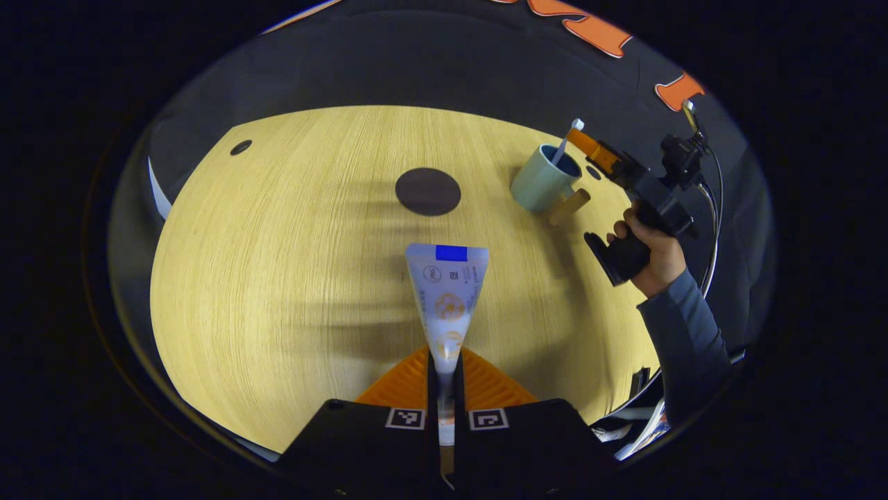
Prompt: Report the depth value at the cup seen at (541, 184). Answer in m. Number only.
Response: 0.296

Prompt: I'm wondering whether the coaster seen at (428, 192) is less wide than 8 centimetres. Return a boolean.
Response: False

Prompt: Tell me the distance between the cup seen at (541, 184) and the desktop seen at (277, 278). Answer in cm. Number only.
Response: 39.2

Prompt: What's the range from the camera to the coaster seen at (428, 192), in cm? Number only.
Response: 32.5

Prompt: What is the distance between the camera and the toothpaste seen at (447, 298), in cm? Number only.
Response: 12.3

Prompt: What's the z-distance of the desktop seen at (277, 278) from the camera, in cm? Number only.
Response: 21.8

